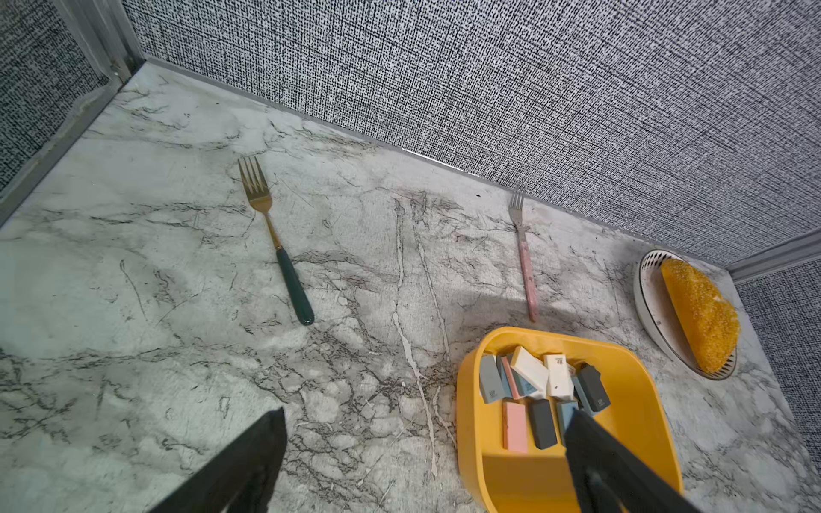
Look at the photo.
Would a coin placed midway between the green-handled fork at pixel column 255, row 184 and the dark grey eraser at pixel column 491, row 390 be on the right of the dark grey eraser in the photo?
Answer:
no
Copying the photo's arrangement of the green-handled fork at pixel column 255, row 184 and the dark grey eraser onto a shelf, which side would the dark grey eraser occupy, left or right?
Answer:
right
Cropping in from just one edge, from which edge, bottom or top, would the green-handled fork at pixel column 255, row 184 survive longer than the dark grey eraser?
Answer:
bottom
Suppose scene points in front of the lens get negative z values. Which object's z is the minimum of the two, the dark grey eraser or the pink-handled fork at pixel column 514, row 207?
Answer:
the pink-handled fork
